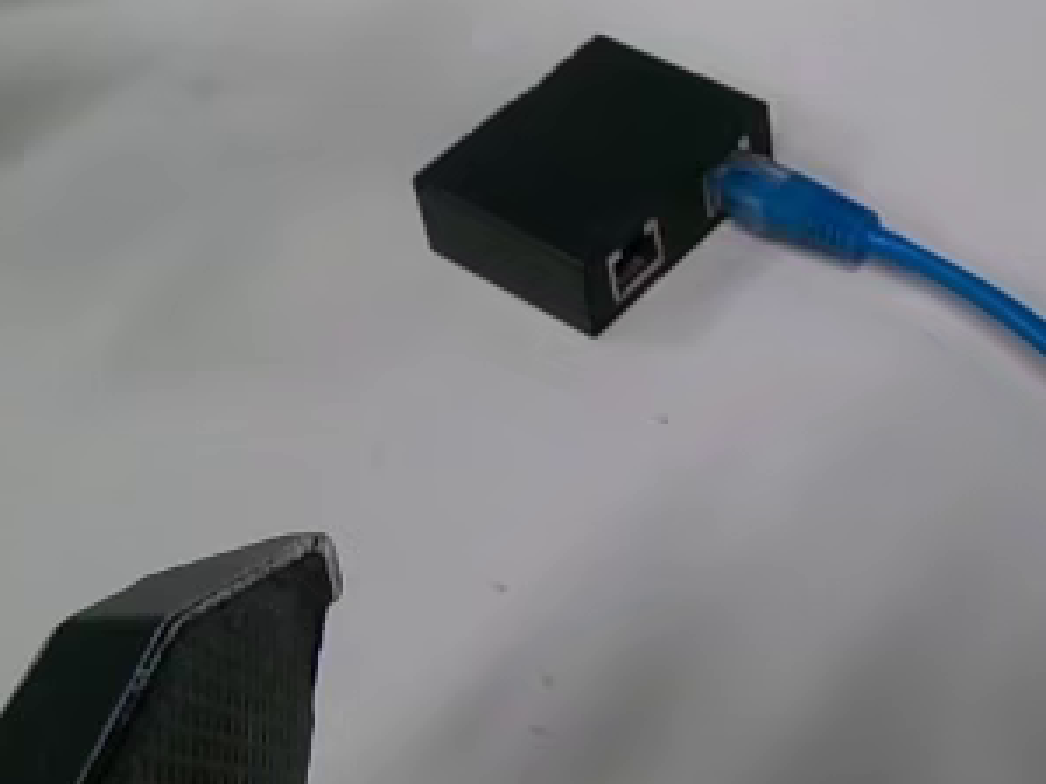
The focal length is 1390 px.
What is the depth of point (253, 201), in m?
0.281
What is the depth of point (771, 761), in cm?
19.1
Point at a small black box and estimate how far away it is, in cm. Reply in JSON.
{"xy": [568, 201], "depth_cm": 24.7}
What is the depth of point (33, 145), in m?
0.300
